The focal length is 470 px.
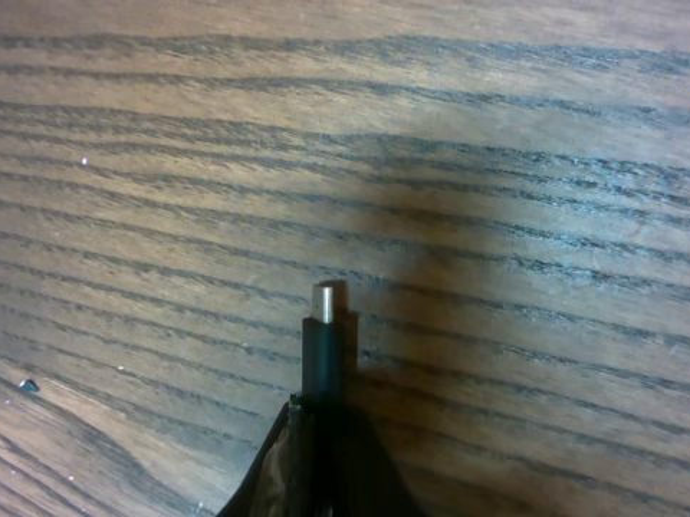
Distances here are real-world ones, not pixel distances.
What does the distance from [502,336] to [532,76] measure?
0.169ft

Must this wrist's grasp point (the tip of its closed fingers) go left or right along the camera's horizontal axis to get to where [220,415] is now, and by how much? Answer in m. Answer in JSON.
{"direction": "left", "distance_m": 0.026}

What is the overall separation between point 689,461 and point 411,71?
0.301 ft

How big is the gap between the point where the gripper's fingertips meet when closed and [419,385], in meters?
0.019

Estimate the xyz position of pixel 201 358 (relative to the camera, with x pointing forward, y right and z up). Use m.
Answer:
(0.106, -0.033, -0.023)

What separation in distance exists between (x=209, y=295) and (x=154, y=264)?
0.016 metres

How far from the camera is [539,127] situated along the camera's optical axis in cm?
9.1

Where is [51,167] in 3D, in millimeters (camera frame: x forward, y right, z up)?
(114, -73, 23)

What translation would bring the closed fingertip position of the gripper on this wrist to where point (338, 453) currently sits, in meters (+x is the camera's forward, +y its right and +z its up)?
(-0.019, 0.001, 0.003)

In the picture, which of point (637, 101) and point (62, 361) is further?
point (62, 361)

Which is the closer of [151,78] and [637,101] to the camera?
[637,101]

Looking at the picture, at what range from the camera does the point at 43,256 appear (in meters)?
0.115

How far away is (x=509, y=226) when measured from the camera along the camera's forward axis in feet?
0.304

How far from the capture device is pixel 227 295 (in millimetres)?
105

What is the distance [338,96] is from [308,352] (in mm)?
55

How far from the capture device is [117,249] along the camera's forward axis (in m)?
0.111

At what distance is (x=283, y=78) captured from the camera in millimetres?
102

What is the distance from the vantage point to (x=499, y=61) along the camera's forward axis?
93 millimetres

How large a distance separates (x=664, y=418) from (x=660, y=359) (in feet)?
0.036

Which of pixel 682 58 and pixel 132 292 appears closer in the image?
pixel 682 58

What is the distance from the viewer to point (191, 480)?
107mm

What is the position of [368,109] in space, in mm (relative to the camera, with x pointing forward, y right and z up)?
(98, 5, 31)

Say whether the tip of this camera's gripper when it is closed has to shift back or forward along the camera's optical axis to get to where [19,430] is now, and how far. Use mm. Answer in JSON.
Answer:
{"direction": "forward", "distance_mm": 22}

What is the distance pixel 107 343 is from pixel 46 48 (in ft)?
0.248

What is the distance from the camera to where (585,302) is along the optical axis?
0.295 feet
